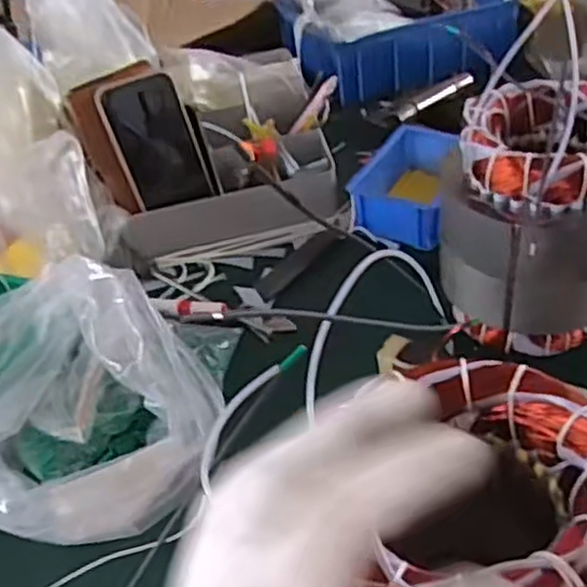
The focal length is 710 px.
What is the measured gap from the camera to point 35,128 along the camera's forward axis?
0.77 meters

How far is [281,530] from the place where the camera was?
0.615 ft

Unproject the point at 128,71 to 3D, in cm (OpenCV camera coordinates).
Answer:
(-15.0, -20.3, 73.1)

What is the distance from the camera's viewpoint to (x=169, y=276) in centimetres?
73.3

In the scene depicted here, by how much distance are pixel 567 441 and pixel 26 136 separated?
2.093 ft

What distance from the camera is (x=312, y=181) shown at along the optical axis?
0.76 meters

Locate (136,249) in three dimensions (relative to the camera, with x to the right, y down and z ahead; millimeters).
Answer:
(-158, -41, 769)

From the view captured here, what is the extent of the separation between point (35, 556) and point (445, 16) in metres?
0.89

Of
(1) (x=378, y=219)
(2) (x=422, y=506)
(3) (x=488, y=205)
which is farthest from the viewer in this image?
(1) (x=378, y=219)

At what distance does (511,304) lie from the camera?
54.4 centimetres

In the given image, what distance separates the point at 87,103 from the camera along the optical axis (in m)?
0.71

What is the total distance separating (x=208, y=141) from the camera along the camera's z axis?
2.549 feet

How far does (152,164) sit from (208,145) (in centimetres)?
6.6

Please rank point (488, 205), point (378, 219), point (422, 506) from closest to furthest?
point (422, 506) < point (488, 205) < point (378, 219)

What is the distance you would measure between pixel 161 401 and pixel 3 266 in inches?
9.37

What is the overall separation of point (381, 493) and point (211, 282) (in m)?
0.55

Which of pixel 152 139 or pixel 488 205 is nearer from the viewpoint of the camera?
pixel 488 205

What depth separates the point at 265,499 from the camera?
0.20 m

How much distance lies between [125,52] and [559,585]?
70.3 centimetres

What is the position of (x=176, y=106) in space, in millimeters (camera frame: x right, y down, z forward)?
(-108, -175, 733)

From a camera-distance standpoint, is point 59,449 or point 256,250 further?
point 256,250

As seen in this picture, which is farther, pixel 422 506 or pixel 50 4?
pixel 50 4

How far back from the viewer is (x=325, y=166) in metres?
0.76
